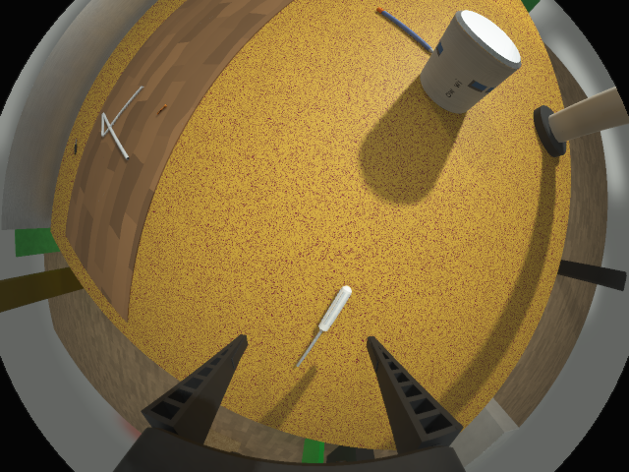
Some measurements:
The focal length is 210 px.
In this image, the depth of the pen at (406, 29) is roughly 7 in.
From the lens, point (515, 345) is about 7 in away.
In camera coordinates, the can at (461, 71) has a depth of 4 in.
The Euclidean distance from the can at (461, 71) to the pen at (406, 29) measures 6 in.
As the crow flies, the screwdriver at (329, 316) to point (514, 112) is 15 in.
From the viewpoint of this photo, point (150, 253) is 8 in away.
